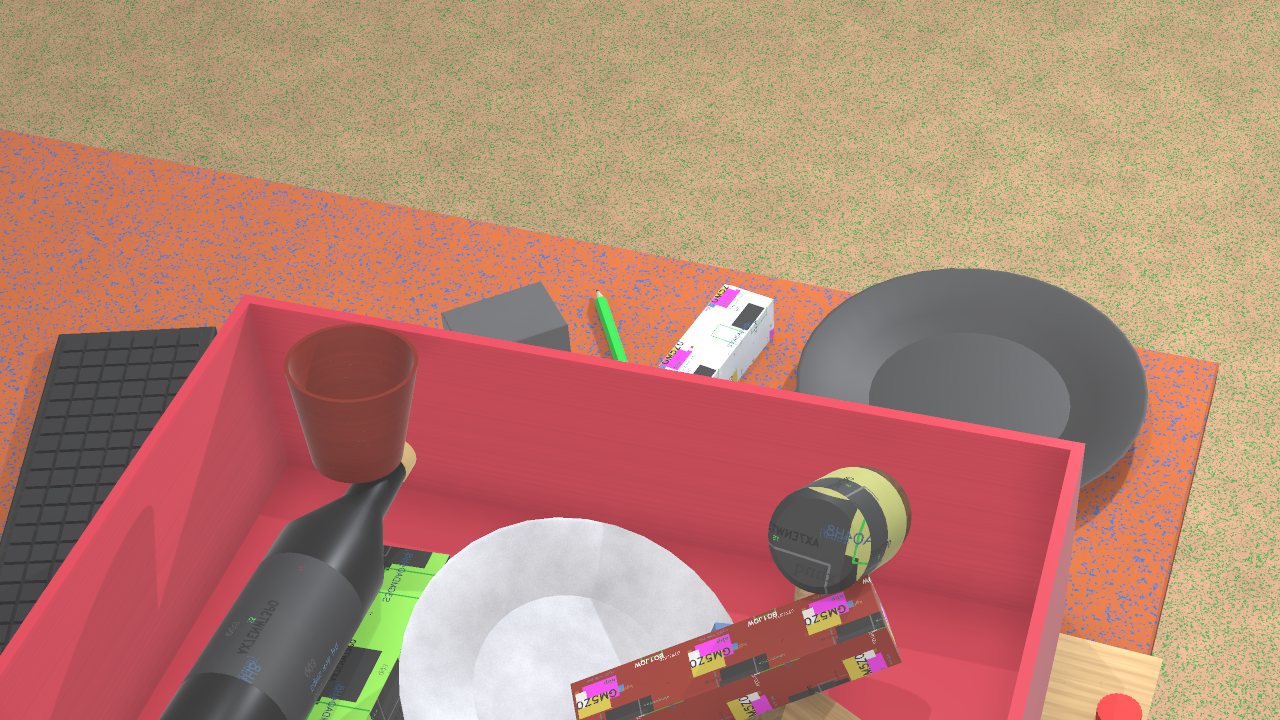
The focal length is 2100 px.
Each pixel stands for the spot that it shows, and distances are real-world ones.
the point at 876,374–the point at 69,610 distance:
65cm.
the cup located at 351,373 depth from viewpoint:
145cm.
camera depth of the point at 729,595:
149cm.
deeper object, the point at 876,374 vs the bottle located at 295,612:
The point at 876,374.
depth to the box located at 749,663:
128cm.
